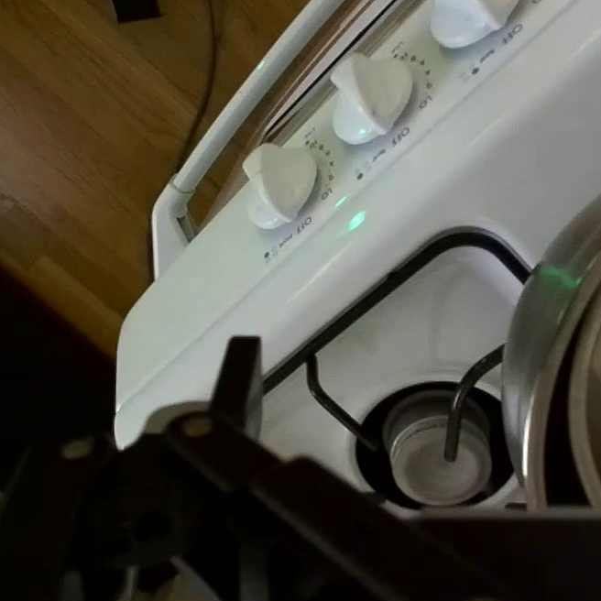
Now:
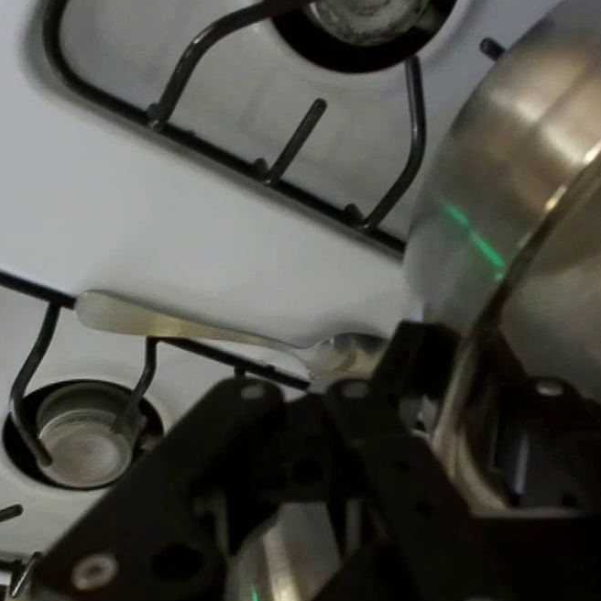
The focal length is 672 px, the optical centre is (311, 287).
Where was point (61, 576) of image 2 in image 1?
on the gripper
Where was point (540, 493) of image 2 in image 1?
on the gripper
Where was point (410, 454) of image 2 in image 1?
on the gripper
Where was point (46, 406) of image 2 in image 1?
[425, 400]
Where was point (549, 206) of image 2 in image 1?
moved
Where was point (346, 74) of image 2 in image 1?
out of view
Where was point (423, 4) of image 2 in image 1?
out of view
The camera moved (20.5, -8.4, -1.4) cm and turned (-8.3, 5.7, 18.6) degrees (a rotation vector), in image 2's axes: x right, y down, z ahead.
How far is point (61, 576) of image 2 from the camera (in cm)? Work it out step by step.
In image 1: it moves with the camera, so can't triangulate
Estimated depth ≈ 8.1 cm
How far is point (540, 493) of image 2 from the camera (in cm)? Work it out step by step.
In image 1: it moves with the camera, so can't triangulate
Estimated depth ≈ 10.8 cm
